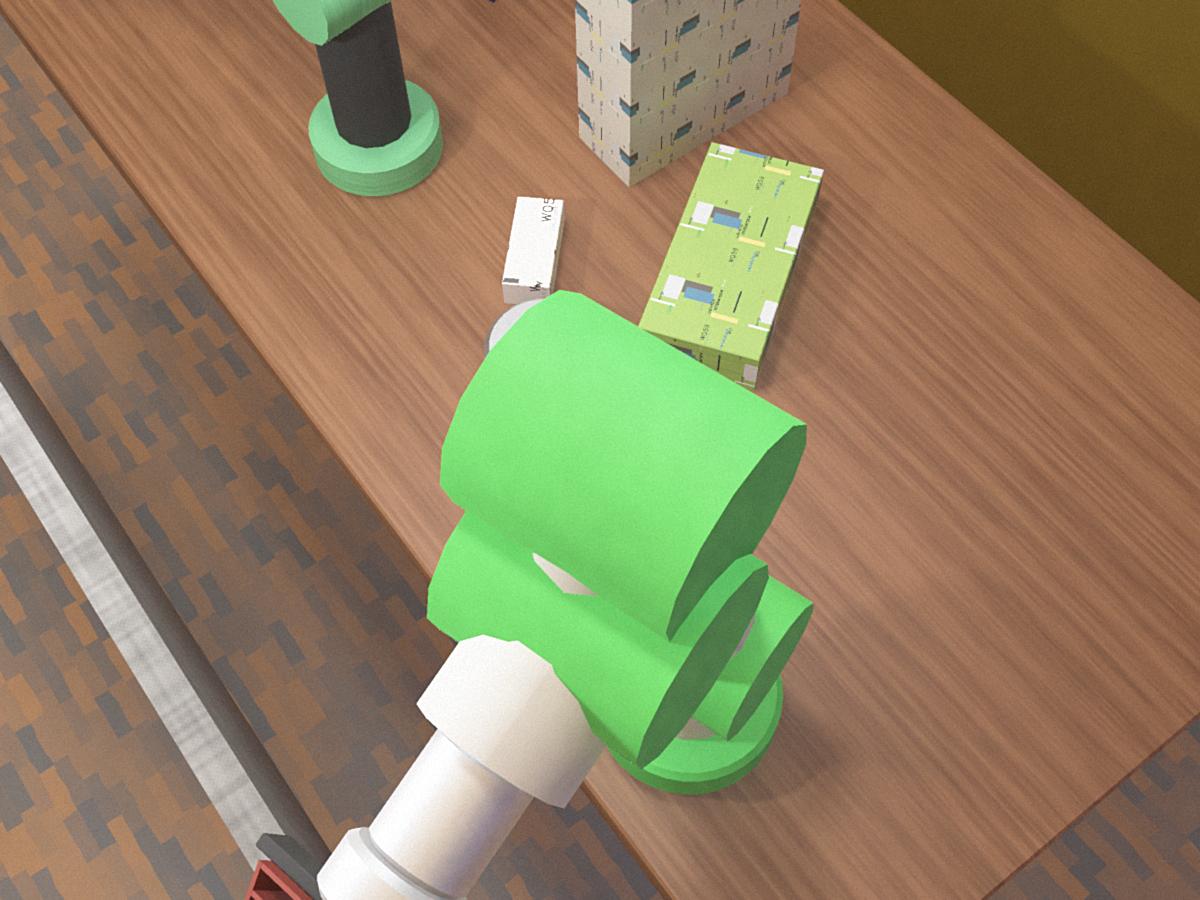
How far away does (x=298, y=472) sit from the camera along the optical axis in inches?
67.65

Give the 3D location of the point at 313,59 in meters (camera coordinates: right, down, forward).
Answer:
(-0.241, -0.329, 1.159)

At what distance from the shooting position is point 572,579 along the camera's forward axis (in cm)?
47.3

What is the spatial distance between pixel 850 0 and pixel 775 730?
108.4 cm

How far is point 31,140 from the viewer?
78.70 inches

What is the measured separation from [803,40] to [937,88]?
0.120 m

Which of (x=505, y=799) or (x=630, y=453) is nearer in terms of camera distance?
(x=630, y=453)

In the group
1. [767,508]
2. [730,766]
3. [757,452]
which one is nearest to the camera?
[757,452]

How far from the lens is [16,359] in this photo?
5.930 feet

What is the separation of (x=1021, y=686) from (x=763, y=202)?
0.394 m

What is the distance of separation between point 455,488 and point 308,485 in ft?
4.181

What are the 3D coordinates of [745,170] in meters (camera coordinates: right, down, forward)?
(0.110, -0.211, 1.041)

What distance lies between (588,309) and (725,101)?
65.9 cm

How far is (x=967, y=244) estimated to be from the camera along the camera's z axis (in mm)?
1055

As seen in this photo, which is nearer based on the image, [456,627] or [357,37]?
[456,627]

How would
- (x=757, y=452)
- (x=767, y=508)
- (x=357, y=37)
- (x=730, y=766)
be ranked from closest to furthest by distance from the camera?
1. (x=757, y=452)
2. (x=767, y=508)
3. (x=730, y=766)
4. (x=357, y=37)

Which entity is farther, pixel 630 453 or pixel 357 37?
pixel 357 37

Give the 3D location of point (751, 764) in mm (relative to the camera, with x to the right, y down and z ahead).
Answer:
(92, 190, 832)

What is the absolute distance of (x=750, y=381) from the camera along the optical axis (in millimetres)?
980

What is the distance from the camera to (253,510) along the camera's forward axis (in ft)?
5.551

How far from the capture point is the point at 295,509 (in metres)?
1.692

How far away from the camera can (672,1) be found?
0.951m

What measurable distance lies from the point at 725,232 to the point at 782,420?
581 millimetres
